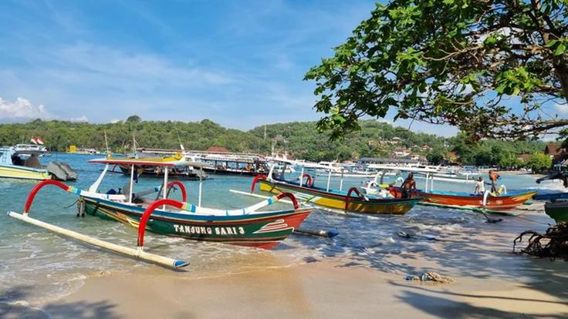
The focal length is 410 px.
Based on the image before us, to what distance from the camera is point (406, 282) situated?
24.8 feet

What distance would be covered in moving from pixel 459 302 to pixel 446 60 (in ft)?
11.8

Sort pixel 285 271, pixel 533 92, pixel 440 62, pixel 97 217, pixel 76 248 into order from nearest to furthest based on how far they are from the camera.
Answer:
1. pixel 440 62
2. pixel 533 92
3. pixel 285 271
4. pixel 76 248
5. pixel 97 217

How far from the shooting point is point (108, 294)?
6.86 m

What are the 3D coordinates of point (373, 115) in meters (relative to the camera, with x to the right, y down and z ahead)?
(1.32, -0.66, 6.10)

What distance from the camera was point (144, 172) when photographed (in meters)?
40.8

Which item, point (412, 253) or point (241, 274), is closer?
point (241, 274)

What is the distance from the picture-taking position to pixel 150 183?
116ft

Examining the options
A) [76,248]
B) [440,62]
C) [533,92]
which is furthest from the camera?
[76,248]

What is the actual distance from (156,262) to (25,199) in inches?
592

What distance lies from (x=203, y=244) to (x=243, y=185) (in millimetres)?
27543

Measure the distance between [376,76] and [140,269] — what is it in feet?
19.7

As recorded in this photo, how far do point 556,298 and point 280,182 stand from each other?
58.4 ft

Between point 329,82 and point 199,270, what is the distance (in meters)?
4.77

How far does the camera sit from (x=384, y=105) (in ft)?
19.4

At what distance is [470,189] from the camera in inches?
1796

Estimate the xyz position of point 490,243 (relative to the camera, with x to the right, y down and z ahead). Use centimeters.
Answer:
(609, 247, 1210)

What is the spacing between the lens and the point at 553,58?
4.72m

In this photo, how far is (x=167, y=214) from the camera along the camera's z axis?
10750 millimetres

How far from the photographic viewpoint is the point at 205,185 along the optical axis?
116ft

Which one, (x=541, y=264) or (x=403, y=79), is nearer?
(x=403, y=79)

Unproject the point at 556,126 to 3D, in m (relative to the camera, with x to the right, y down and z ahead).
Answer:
(4.65, -0.56, 7.02)
